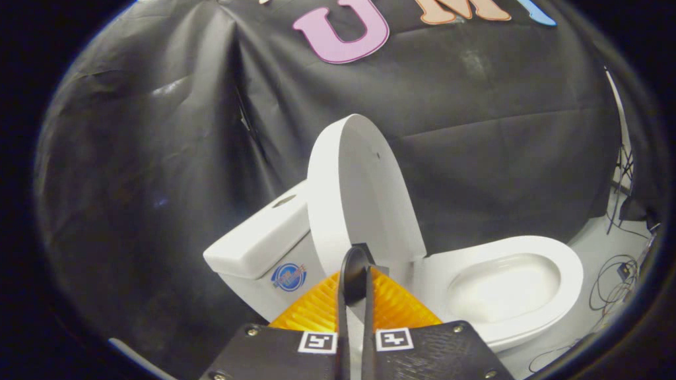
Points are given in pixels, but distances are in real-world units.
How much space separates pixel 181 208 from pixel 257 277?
0.484 m

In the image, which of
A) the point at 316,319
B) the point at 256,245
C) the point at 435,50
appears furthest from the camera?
the point at 435,50

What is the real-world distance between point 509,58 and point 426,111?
0.390 meters

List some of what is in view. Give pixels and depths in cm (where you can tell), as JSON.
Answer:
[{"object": "tank", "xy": [257, 242], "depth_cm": 21.9}, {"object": "seat", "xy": [561, 260]}, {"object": "uncovered bowl", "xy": [502, 285], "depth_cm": 37.2}]

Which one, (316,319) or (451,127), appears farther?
(451,127)

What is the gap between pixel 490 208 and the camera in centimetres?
62.6

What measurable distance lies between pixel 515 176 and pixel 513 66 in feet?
1.421

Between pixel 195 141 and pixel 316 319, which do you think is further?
pixel 195 141

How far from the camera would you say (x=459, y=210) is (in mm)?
678

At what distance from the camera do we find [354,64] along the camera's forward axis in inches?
24.05

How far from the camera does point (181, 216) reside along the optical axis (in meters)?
0.508

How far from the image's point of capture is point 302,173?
0.702 meters

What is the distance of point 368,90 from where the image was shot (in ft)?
2.080

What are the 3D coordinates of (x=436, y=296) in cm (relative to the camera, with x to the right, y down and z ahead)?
(22.9, 29.3, 41.8)

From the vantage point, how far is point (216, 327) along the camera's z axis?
0.497 metres

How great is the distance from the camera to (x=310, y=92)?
2.298 feet

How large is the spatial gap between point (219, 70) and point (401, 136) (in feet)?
2.218

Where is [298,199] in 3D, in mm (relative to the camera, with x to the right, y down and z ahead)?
(-63, 17, 340)
